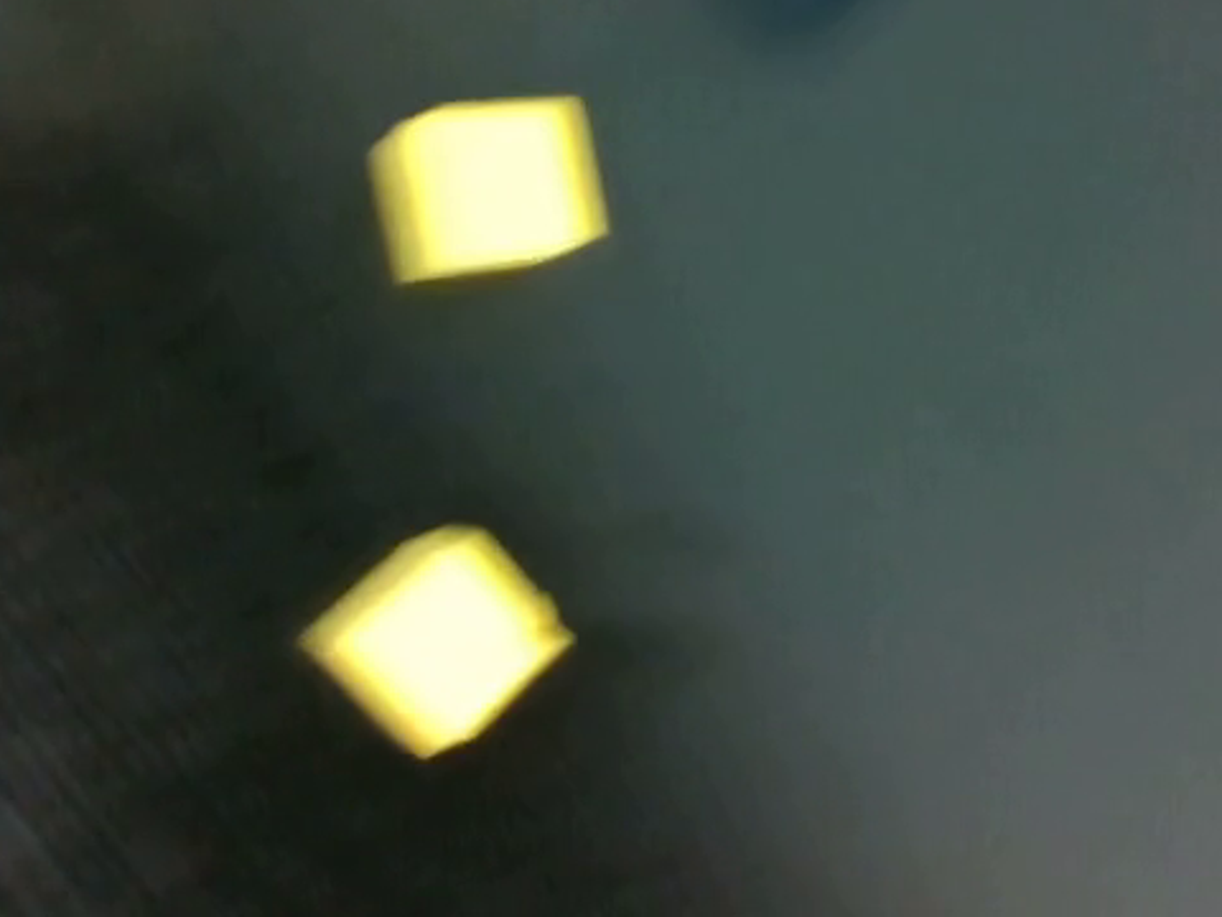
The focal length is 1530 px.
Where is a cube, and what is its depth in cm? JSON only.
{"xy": [439, 638], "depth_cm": 37.5}
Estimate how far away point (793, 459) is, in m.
0.44
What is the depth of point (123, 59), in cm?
37.1
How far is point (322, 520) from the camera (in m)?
0.38
